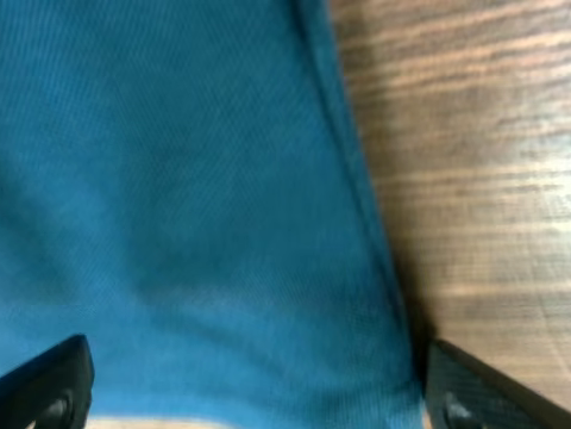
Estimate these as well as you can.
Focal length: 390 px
So how far away from us is the spot at 240,154 in this picture?
1: 22 millimeters 2: 12 millimeters 3: 39 millimeters 4: 71 millimeters
4
So how far away from us is the spot at 194,162 in this picture?
1: 34 millimeters 2: 159 millimeters 3: 74 millimeters
3
So how far away from us is the spot at 493,297 in this picture?
1: 44 millimeters 2: 86 millimeters 3: 322 millimeters 4: 166 millimeters
2
So how far away from us is the spot at 199,240 in this picture?
1: 40 millimeters 2: 85 millimeters
2
So how far away from us is the spot at 515,207 in this picture?
1: 72 millimeters 2: 38 millimeters
1
So how far away from us is the spot at 19,398 in this picture?
1: 62 millimeters 2: 33 millimeters
1
